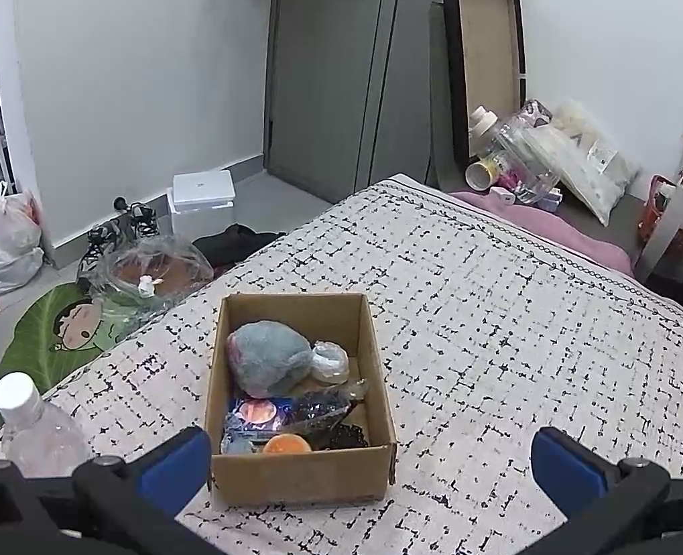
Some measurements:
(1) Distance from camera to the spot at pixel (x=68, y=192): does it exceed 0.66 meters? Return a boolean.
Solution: True
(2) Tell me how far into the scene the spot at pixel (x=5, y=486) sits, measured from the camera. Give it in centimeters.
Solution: 7 centimeters
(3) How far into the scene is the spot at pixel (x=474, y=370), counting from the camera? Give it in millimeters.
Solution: 574 millimeters
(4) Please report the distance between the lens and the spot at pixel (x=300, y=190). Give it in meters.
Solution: 1.87 meters
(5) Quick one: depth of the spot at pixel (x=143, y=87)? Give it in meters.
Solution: 1.37 meters
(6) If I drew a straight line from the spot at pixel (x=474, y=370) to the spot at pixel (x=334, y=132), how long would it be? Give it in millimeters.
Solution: 1279 millimeters
